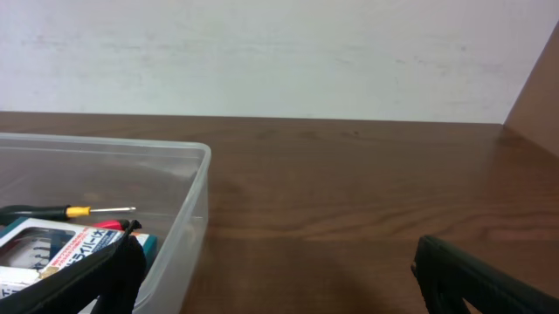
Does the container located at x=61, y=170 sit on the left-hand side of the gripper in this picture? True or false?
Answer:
True
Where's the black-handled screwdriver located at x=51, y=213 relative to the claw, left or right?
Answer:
left
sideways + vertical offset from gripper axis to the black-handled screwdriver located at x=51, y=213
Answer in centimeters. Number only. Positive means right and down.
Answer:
[-25.2, 11.6]
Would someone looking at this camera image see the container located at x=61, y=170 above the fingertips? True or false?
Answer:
True
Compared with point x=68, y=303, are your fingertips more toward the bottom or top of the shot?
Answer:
Top
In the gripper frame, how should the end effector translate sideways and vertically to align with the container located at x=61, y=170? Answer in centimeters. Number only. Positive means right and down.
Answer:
[-24.1, 7.3]
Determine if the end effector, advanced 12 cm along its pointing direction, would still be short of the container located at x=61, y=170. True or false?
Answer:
True
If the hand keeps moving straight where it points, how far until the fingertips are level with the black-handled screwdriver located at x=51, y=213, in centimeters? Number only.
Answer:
18.3
